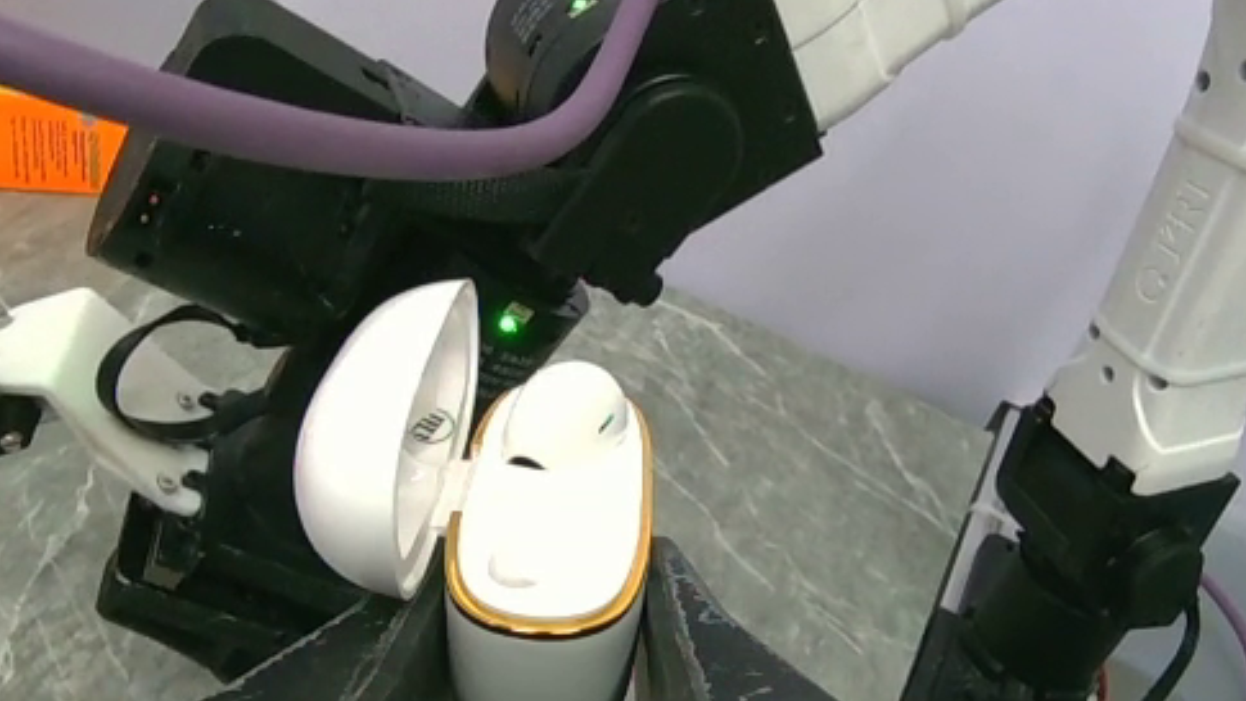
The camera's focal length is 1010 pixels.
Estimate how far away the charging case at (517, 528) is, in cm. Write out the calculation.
Real span ≈ 4.9 cm
Edge pixels: (354, 334), (630, 662)
Apparent span = √((630 − 354)² + (662 − 334)²) = 429 px
Depth = focal length × real span / apparent span = 1010 × 4.9 / 429 = 11.5 cm
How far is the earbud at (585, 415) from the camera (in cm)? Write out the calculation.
Real span ≈ 1.5 cm
Edge pixels: (509, 415), (628, 415)
Apparent span = 628 − 509 = 119 px
Depth = focal length × real span / apparent span = 1010 × 1.5 / 119 = 12.7 cm
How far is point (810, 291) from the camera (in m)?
0.783
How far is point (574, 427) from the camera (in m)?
0.127
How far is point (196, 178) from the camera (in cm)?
21.7
